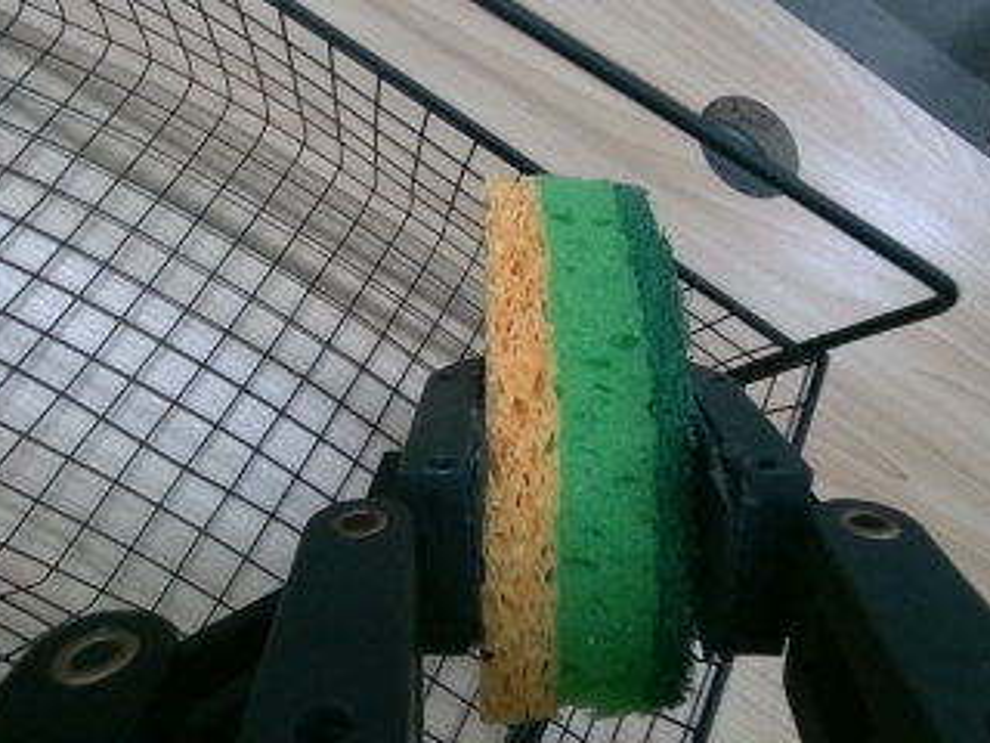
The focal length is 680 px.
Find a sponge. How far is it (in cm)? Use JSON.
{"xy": [589, 382], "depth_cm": 8.2}
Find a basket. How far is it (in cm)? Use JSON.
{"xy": [174, 270], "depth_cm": 20.0}
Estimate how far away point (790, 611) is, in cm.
7.6
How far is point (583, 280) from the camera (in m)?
0.089
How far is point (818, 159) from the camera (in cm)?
29.4
